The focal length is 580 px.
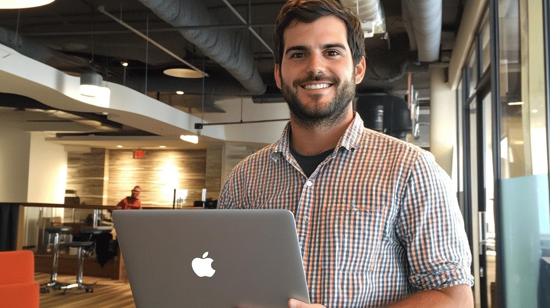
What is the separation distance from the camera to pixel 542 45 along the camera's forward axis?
2520 millimetres

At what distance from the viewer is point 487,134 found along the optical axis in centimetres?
494

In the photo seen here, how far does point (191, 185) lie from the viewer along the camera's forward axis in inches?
601

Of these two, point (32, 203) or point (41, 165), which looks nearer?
point (32, 203)

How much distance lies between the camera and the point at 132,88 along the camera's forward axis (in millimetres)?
10690

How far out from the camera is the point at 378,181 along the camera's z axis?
1.43 metres

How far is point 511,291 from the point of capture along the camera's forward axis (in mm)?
3591

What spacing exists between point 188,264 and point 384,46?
8.18 m

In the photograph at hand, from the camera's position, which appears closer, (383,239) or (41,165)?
(383,239)

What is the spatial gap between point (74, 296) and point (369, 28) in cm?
554

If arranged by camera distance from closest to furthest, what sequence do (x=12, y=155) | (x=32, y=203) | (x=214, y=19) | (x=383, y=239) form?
(x=383, y=239) → (x=214, y=19) → (x=32, y=203) → (x=12, y=155)

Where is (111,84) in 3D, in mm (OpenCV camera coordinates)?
(-2552, -1077, 8957)

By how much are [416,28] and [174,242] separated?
16.9 ft

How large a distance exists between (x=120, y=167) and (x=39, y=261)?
6.48 meters

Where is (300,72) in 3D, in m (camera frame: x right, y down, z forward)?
(0.07, -0.21, 1.50)

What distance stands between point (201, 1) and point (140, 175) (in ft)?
32.1

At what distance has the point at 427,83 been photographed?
39.0ft

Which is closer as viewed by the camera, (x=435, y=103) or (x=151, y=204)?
(x=435, y=103)

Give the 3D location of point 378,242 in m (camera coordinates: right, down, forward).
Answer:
(0.25, 0.21, 1.40)

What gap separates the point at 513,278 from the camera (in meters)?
3.48

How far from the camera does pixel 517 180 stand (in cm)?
311

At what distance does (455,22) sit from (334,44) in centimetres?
654

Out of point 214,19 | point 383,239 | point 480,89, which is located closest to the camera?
point 383,239
